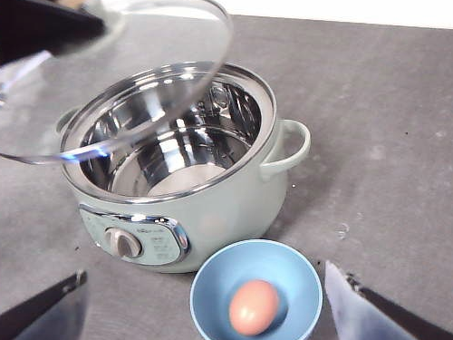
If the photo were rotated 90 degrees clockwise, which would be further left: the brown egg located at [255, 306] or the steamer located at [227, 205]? The brown egg.
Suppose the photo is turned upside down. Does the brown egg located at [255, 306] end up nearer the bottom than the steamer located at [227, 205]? No.
